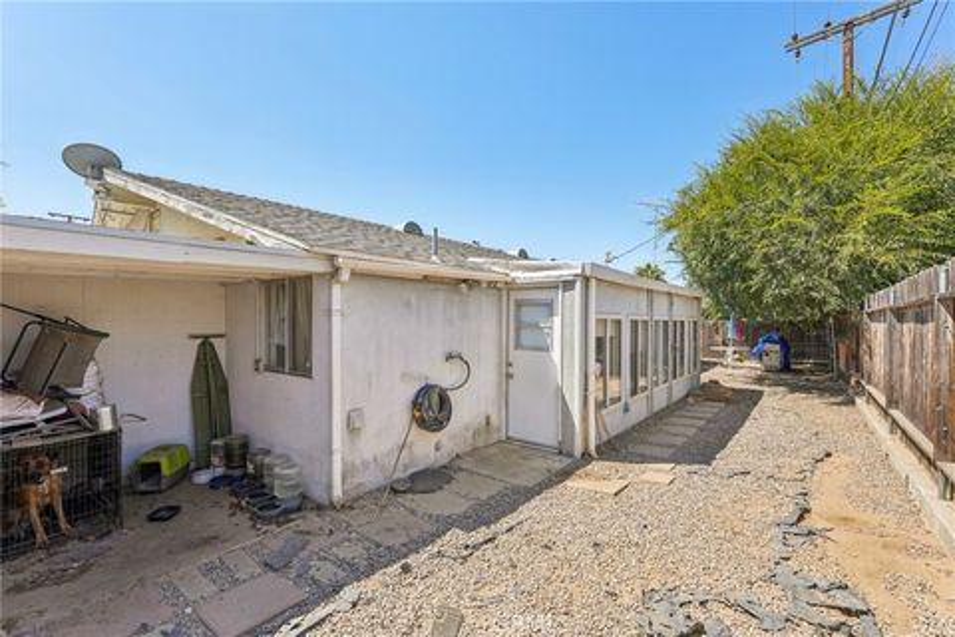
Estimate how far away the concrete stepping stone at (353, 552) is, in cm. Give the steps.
Opposite edges: (328, 551), (374, 551)
Real span ≈ 39.3 cm
Span in pixels = 374 - 328 = 46 px
Focal length ≈ 430 px
Distance from the camera = focal length × real span / span in pixels = 430 × 39.3 / 46 = 367.4 cm
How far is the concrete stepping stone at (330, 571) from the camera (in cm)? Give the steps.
Opposite edges: (309, 567), (346, 577)
Real span ≈ 30.3 cm
Span in pixels = √((346 - 309)² + (577 - 567)²) = 38 px
Distance from the camera = focal length × real span / span in pixels = 430 × 30.3 / 38 = 342.9 cm
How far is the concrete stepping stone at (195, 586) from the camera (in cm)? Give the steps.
Opposite edges: (179, 570), (206, 597)
Real span ≈ 28.8 cm
Span in pixels = √((206 - 179)² + (597 - 570)²) = 38 px
Distance from the camera = focal length × real span / span in pixels = 430 × 28.8 / 38 = 325.9 cm
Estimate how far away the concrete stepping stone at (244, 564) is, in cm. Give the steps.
Opposite edges: (231, 550), (252, 577)
Real span ≈ 27.2 cm
Span in pixels = √((252 - 231)² + (577 - 550)²) = 34 px
Distance from the camera = focal length × real span / span in pixels = 430 × 27.2 / 34 = 344.0 cm
